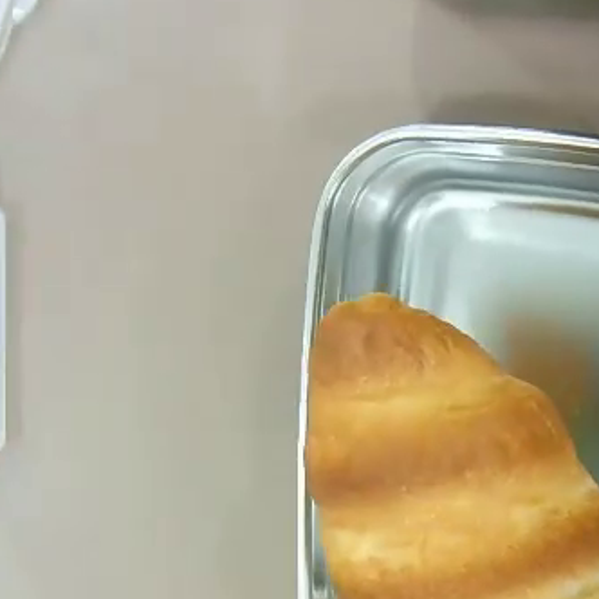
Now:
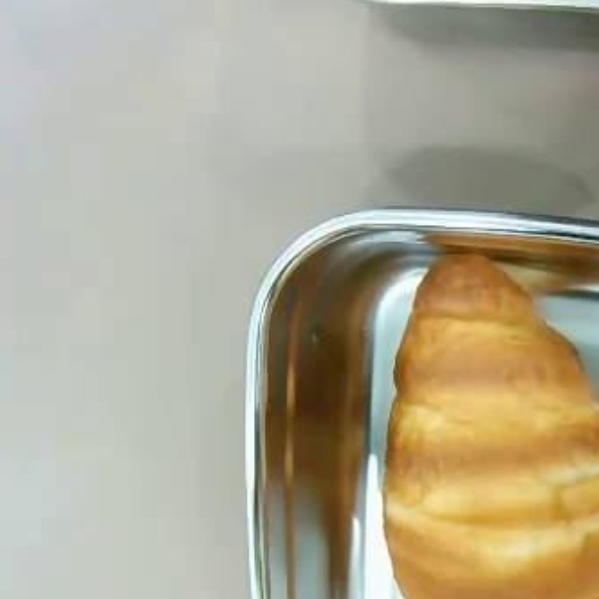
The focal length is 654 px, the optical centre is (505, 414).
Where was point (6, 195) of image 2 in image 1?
[95, 131]
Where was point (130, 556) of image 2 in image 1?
[184, 450]
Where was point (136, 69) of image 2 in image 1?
[220, 26]
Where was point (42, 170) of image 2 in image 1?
[131, 109]
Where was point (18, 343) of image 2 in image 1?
[98, 258]
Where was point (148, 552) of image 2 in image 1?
[202, 446]
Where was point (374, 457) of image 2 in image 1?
hidden
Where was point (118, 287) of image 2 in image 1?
[195, 208]
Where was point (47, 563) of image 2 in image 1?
[104, 462]
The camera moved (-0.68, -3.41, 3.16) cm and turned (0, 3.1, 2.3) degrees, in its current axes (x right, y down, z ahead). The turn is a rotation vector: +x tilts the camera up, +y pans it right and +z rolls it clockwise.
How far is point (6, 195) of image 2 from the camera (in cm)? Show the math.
In image 1: (95, 131)
Lens distortion: too large to triangulate
Depth by eye ≈ 18.9 cm
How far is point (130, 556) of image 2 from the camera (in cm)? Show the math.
In image 1: (184, 450)
Lens distortion: too large to triangulate
Depth by eye ≈ 22.3 cm
